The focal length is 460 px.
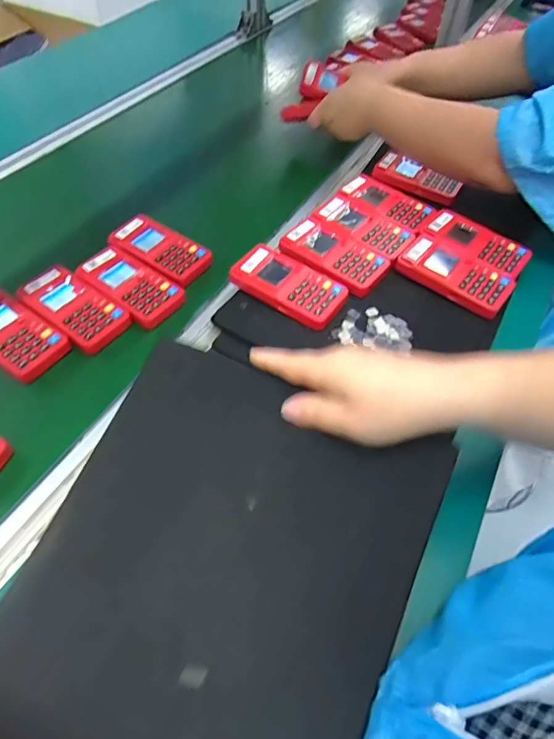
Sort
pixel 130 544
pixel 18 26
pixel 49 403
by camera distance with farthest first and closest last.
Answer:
1. pixel 18 26
2. pixel 49 403
3. pixel 130 544

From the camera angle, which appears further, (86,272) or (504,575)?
(86,272)

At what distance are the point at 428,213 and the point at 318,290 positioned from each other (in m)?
0.18

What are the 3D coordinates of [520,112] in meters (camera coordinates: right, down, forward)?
(0.252, -0.266, 0.475)

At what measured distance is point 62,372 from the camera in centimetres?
47.1

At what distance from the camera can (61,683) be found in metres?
0.30

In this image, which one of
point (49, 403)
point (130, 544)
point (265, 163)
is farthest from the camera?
point (265, 163)

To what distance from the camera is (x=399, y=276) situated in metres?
0.52

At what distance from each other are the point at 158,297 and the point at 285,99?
65.6 centimetres

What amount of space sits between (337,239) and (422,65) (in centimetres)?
38.1

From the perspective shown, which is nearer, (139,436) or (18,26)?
(139,436)

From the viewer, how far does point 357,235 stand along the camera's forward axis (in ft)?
1.77

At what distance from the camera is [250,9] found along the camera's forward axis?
3.115ft

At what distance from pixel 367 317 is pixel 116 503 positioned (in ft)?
0.99

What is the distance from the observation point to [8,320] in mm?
482

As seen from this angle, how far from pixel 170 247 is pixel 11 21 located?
161.6 centimetres

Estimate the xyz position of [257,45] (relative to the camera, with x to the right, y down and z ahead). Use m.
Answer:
(-0.042, -0.698, 0.991)

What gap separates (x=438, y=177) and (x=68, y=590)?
1.916ft

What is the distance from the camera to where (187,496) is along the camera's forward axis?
37.2 centimetres

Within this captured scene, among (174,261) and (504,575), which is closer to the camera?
(504,575)

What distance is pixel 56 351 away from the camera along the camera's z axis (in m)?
0.47

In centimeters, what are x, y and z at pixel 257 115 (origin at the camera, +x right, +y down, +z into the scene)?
(-4.9, -63.8, 115.3)

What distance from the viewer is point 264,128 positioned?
1179 millimetres
